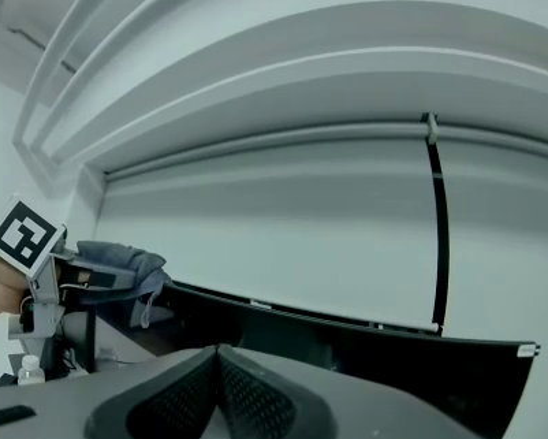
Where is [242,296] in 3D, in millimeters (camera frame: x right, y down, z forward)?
(-96, 250, 639)

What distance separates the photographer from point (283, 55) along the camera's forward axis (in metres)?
0.640

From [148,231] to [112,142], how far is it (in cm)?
54.6

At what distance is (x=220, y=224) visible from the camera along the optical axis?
747mm

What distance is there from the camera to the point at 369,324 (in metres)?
0.515

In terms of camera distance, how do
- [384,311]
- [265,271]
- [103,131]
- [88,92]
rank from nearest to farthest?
[384,311] → [265,271] → [88,92] → [103,131]

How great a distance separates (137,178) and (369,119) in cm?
115.0

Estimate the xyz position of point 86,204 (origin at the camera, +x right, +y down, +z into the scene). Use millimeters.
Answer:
(-1199, -135, 1001)

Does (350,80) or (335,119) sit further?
(335,119)

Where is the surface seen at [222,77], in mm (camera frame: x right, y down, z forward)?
(-175, -563, 722)

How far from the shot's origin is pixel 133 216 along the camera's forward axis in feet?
3.064

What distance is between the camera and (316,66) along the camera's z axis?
21.80 inches

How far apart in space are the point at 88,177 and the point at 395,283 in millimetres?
1674

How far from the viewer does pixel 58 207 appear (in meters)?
0.997

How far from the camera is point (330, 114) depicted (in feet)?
2.178

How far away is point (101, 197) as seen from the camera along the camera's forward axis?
109.9 centimetres

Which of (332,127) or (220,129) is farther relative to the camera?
(220,129)

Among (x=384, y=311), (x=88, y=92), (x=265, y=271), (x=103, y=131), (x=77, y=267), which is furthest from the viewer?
(x=103, y=131)

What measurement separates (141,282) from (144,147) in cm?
90.0

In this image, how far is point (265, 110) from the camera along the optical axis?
67.1 centimetres

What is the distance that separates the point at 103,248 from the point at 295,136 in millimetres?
676

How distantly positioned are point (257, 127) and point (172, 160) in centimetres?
44.9
